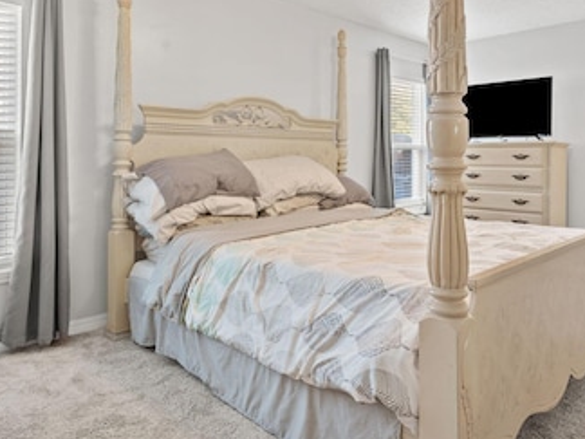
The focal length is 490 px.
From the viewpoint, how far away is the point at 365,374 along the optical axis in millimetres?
1471

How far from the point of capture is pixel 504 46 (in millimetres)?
4912

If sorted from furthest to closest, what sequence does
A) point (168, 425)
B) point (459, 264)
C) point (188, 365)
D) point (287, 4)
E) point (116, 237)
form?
1. point (287, 4)
2. point (116, 237)
3. point (188, 365)
4. point (168, 425)
5. point (459, 264)

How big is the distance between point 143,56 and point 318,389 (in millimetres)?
2411

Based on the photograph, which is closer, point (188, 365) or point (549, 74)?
point (188, 365)

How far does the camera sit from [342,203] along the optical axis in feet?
11.4

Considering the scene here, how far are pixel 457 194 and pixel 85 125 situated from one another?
247 centimetres

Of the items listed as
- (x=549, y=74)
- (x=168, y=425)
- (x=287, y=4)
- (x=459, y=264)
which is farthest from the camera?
(x=549, y=74)

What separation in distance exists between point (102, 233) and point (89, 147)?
545 millimetres

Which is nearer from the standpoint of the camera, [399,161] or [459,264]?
[459,264]

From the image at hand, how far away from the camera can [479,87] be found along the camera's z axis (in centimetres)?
498

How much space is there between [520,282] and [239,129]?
2.39m

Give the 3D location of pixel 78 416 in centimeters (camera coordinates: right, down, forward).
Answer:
(-85, 78, 209)

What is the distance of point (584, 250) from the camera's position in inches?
82.4

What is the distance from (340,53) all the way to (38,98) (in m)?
2.32

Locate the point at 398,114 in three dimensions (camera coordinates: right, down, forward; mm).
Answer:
(1138, -1132, 5114)

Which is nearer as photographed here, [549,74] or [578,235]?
[578,235]

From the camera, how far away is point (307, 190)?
10.9 ft

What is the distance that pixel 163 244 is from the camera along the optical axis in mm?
2702

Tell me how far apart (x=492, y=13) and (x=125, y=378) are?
13.3 ft

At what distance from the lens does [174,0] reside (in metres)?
3.23

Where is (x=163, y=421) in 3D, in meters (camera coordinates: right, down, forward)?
(-0.50, 0.79, 2.04)

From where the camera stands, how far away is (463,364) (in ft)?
4.12
